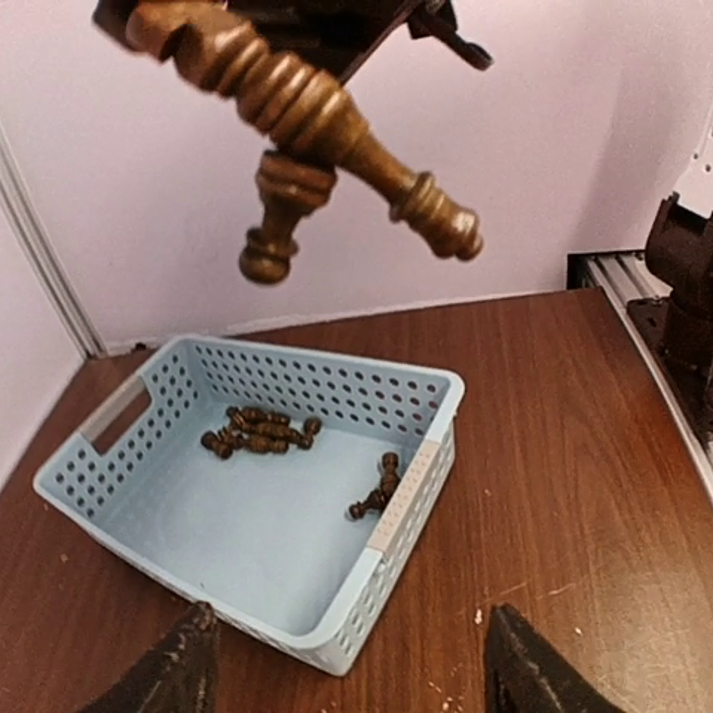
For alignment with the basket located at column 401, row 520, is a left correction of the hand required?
nope
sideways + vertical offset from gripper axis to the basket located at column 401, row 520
2.6cm right, 9.3cm down
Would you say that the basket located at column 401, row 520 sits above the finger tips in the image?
yep
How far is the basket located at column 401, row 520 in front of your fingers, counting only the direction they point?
about 14.0cm
